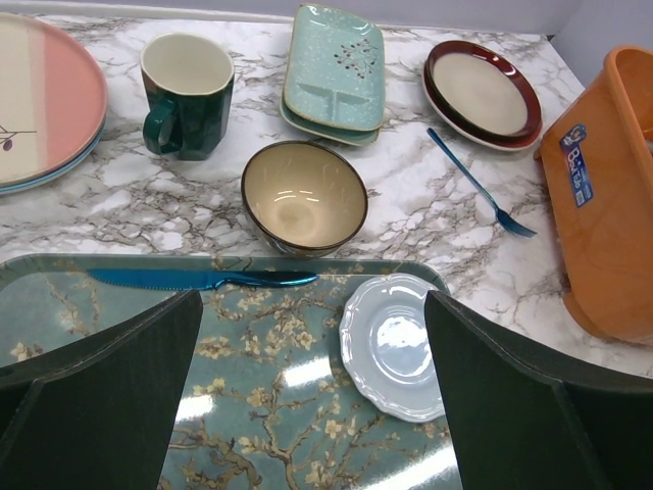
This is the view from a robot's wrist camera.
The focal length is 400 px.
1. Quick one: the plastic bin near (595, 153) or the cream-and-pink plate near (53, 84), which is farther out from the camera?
plastic bin
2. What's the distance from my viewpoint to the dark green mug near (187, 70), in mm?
371
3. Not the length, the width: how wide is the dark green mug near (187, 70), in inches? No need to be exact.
3
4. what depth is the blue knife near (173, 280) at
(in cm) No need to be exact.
38
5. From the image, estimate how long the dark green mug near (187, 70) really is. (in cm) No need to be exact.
13
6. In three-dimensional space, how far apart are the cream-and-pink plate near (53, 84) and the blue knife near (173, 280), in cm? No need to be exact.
25
